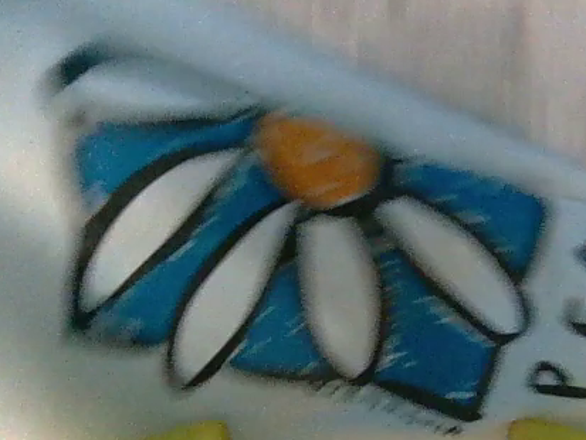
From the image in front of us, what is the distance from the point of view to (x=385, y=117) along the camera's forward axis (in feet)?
0.285

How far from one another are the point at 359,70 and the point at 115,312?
0.186 feet

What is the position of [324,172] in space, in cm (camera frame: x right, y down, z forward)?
(0.5, -0.7, 8.7)

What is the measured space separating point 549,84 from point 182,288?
6.8 cm

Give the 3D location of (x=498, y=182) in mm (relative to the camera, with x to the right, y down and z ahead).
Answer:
(32, -6, 83)

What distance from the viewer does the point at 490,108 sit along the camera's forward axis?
8.9cm

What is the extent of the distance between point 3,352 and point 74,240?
2.3cm

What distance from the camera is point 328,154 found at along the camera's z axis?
0.087 meters

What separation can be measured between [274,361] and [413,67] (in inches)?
2.10

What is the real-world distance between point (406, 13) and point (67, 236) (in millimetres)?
65

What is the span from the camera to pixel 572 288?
0.082 meters

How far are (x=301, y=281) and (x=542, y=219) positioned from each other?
1.54 inches

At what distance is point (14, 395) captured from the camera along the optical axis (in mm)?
97

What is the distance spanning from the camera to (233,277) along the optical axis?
9.0cm

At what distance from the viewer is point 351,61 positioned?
0.093 metres

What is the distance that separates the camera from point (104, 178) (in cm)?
9.1

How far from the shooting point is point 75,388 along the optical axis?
9.6 cm

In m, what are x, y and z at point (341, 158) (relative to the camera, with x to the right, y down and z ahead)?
(0.008, -0.010, 0.087)
